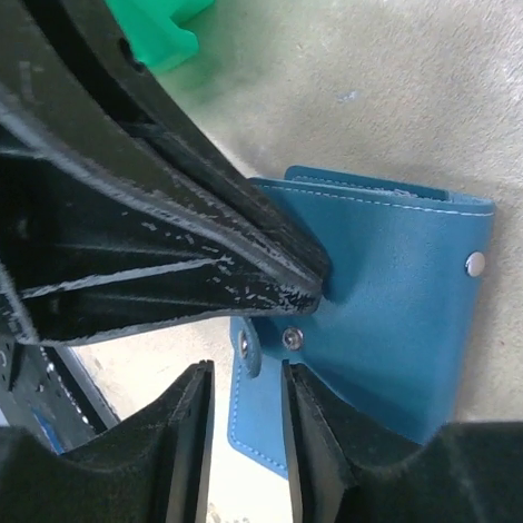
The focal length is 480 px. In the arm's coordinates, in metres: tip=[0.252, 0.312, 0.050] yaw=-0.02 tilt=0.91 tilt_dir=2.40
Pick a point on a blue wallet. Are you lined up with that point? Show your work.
Blue wallet: at (401, 233)
Going straight down, the gripper lands at: (323, 315)
Gap right in the picture ≈ 0.037 m
Gap up in the picture ≈ 0.039 m
Picture right, in the arm's axes = (cos(yaw), sin(yaw)) = (cos(-0.02), sin(-0.02)) = (1.000, -0.020)
Picture up, in the arm's axes = (-sin(yaw), cos(yaw)) = (0.020, 1.000)
Move = gap right × picture right + gap up × picture up = 0.037 × (1.000, -0.020) + 0.039 × (0.020, 1.000) = (0.038, 0.038) m
New position = tip + move = (0.252, 0.312) + (0.038, 0.038) = (0.290, 0.350) m
Distance to move = √(0.038² + 0.038²) = 0.054 m
Lined up (within 0.02 m)? 0.054 ≥ 0.02, so no
